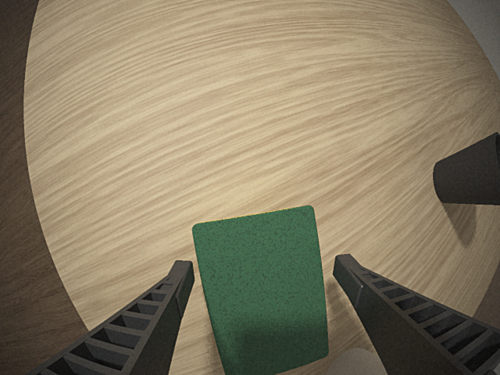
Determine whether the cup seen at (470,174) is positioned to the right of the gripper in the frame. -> Yes.
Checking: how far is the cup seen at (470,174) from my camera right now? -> 133 millimetres.
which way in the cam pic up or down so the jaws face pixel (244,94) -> Up.
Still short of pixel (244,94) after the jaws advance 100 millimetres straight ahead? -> No.
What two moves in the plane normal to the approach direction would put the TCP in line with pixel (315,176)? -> Right 42 millimetres, up 37 millimetres.
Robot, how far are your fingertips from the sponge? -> 15 millimetres.
